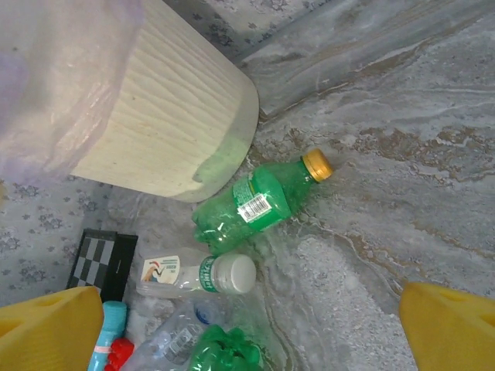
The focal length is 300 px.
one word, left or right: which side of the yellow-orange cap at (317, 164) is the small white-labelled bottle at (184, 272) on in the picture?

left

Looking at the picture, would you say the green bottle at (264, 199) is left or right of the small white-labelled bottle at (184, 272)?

right

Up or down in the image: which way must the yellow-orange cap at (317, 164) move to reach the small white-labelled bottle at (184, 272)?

down

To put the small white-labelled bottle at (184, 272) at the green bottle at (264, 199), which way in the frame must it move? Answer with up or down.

up

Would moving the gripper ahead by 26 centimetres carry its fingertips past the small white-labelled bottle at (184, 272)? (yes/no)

yes

